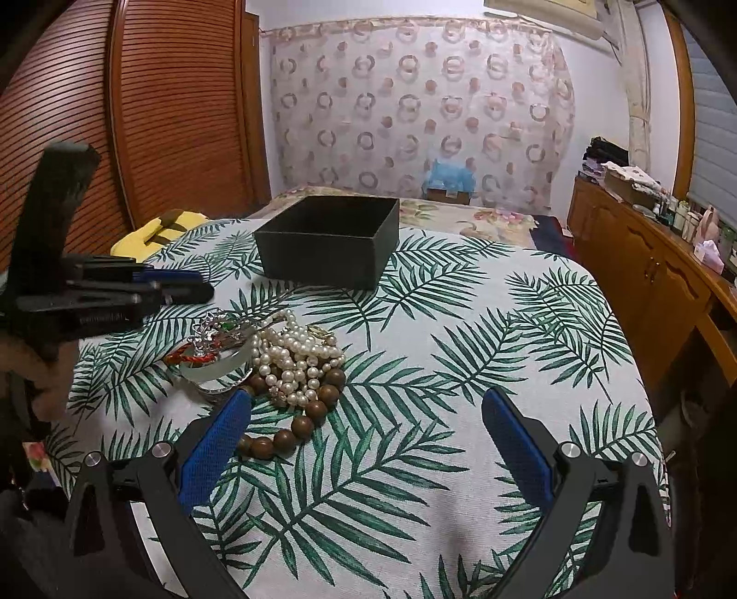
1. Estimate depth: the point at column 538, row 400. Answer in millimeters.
168 millimeters
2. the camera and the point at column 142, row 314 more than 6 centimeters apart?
Yep
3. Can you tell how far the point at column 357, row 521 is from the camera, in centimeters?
11.8 centimeters
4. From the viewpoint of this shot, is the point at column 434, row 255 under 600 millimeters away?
Yep
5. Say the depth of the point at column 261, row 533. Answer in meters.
0.109 meters
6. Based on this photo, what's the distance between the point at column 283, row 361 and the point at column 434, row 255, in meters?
0.224 meters
